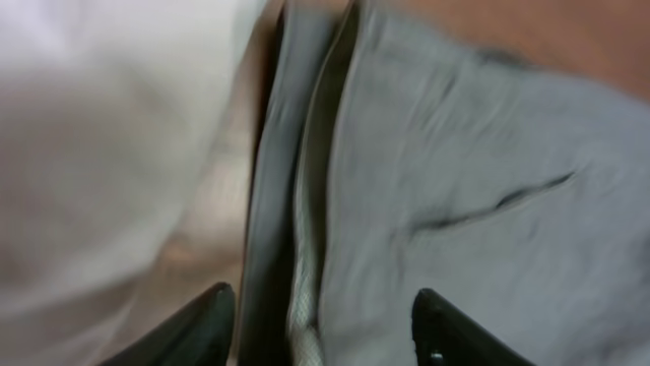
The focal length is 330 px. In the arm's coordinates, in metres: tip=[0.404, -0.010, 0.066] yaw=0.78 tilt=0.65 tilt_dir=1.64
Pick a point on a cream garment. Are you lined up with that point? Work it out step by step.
Cream garment: at (118, 65)
Where the gripper would land if it went straight down: (255, 254)
Offset right in the picture ≈ -0.056 m
Offset up in the picture ≈ 0.074 m
Picture right, in the arm's axes = (cos(yaw), sin(yaw)) = (cos(0.78), sin(0.78)) = (0.711, 0.703)
Picture up, in the arm's axes = (-sin(yaw), cos(yaw)) = (-0.703, 0.711)
Move = offset right * picture right + offset up * picture up = -0.056 * (0.711, 0.703) + 0.074 * (-0.703, 0.711) = (-0.092, 0.013) m
Target = tip + move = (0.404, -0.010) + (-0.092, 0.013) = (0.312, 0.003) m
Distance to move = sqrt((-0.092)^2 + 0.013^2) = 0.093 m
Lined up (within 0.02 m)? 0.093 >= 0.02, so no
